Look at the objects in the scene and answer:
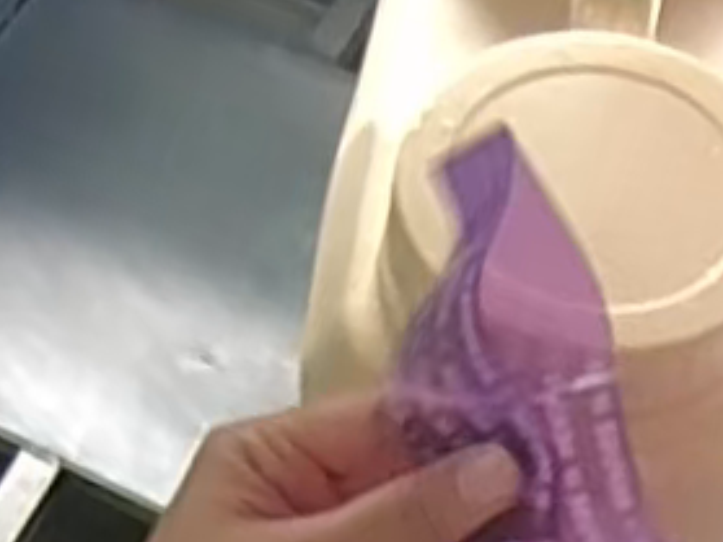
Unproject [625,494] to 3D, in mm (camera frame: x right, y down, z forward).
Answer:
(58, 49, 353)

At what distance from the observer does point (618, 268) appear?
0.465 meters

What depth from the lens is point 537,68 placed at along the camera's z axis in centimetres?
50.5

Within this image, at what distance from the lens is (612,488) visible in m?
0.353

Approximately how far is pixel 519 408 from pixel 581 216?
4.99 inches

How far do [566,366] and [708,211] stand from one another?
5.51 inches

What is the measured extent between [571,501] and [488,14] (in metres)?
0.323

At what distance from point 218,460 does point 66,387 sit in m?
0.567

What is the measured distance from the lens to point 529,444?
1.181 feet

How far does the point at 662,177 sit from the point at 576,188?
26 mm

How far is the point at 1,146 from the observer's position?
3.503ft

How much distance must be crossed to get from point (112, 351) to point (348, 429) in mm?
584

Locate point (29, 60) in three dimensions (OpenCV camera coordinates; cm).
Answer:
(-22.9, -14.5, 111.2)

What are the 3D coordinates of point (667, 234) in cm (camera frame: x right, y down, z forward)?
(8.9, -1.0, 47.1)

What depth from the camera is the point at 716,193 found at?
0.480 metres

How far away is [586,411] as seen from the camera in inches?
13.87

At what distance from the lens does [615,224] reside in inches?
18.59

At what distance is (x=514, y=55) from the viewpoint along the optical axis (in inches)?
20.05
